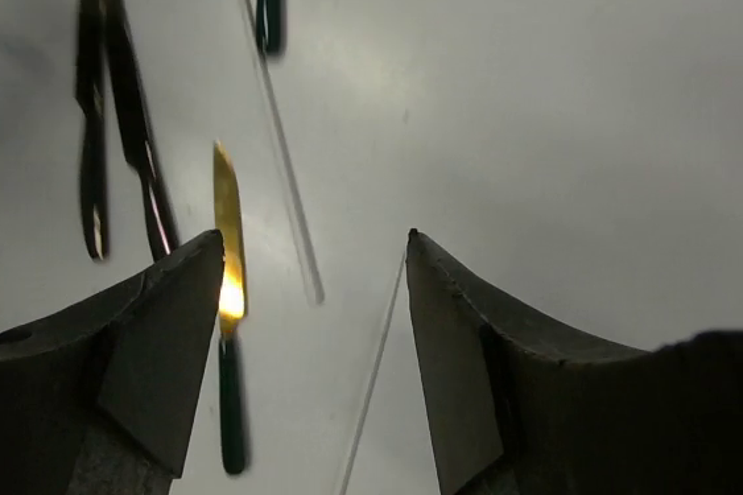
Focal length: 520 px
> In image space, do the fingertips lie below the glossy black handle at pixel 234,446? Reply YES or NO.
NO.
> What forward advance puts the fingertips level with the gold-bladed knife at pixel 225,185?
0.120 meters along the approach axis.
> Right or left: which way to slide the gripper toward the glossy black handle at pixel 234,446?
Going by the photo, left.
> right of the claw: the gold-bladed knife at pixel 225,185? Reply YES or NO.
NO
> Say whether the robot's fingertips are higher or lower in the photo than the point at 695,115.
The robot's fingertips are lower in the photo.
